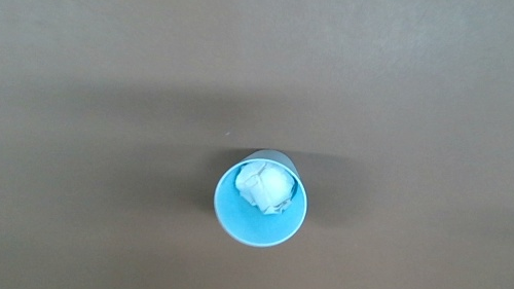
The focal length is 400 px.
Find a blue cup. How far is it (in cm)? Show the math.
Position in the image: (257, 229)
Edge pixels: (219, 222), (300, 181)
Size in the image = √((300 - 219)² + (222 - 181)²) = 91 px
Actual size ≈ 8.3 cm
Distance = focal length · actual size / size in the image = 400 · 8.3 / 91 = 36.5 cm
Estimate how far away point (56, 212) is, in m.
0.428
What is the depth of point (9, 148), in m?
0.411
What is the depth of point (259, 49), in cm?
37.4
